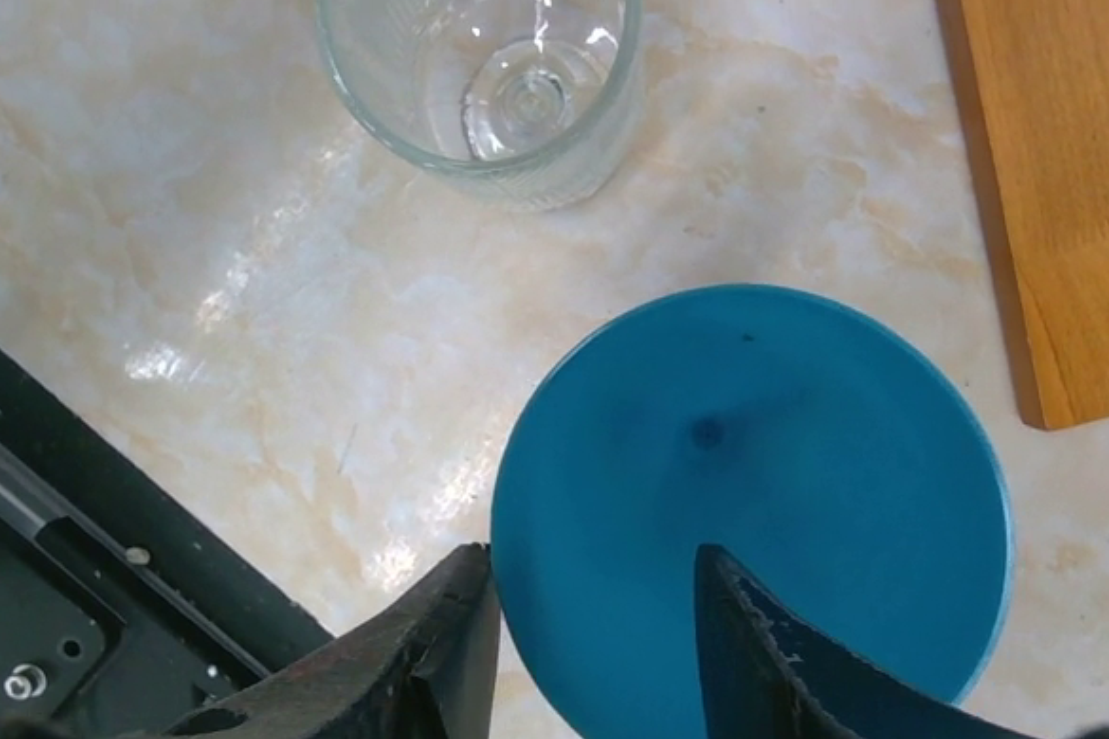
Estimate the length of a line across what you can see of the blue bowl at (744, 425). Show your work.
Real size ~ 7.9 cm
Edge pixels: (505, 612), (983, 434)
Size in the image = sqrt((983 - 505)**2 + (612 - 434)**2) = 510 px
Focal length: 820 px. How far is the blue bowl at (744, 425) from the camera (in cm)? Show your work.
Distance = focal length * real size / size in the image = 820 * 7.9 / 510 = 12.7 cm
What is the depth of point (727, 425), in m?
0.140
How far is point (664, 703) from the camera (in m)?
0.139
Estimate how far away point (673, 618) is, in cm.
14.2
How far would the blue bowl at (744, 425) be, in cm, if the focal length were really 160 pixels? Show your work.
Distance = focal length * real size / size in the image = 160 * 7.9 / 510 = 2.5 cm
